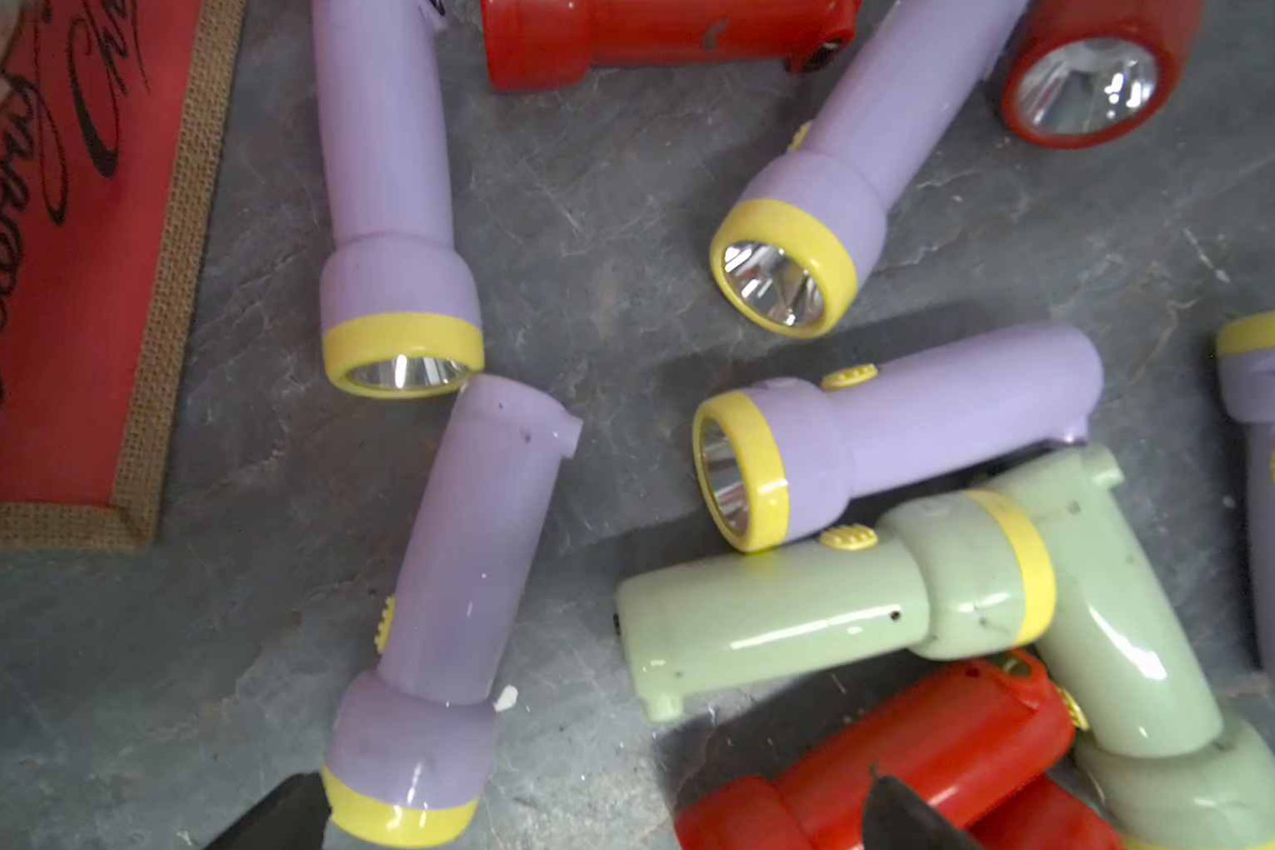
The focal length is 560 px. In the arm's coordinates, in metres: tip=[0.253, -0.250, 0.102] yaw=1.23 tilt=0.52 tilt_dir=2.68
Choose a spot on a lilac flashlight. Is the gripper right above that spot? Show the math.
Lilac flashlight: at (412, 727)
Going straight down, the gripper lands at: (574, 648)
Gap right in the image ≈ -0.045 m
Gap up in the image ≈ -0.010 m
Image right, in the arm's axes = (cos(yaw), sin(yaw)) = (cos(1.23), sin(1.23)) = (0.334, 0.942)
Image up, in the arm's axes = (-sin(yaw), cos(yaw)) = (-0.942, 0.334)
Move = gap right * image right + gap up * image up = -0.045 * (0.334, 0.942) + (-0.010) * (-0.942, 0.334) = (-0.006, -0.046) m
Goal = tip + move = (0.253, -0.250) + (-0.006, -0.046) = (0.247, -0.296) m
Length of the move = sqrt((-0.006)^2 + (-0.046)^2) = 0.046 m
Lined up (within 0.02 m)? 0.046 >= 0.02, so no
